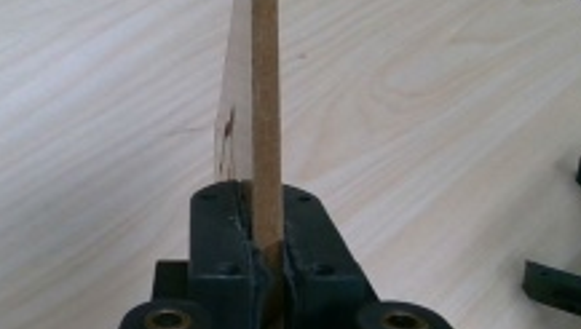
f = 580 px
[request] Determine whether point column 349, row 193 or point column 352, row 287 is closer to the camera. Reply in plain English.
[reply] Measured from the camera, the closer of point column 349, row 193 and point column 352, row 287 is point column 352, row 287.
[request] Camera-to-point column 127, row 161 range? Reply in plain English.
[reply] From the viewpoint of this photo, point column 127, row 161 is 274 mm away.
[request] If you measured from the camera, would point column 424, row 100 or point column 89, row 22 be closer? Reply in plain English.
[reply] For point column 424, row 100 versus point column 89, row 22, closer to the camera is point column 89, row 22.
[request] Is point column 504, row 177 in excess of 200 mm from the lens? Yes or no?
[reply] yes
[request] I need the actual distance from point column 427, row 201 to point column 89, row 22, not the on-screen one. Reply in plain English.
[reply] A straight line from point column 427, row 201 to point column 89, row 22 would be 210 mm long.
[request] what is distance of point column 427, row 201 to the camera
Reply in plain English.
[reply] Along the camera's viewing axis, point column 427, row 201 is 344 mm out.
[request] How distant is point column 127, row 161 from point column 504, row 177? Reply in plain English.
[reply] The Euclidean distance from point column 504, row 177 to point column 127, row 161 measures 232 mm.
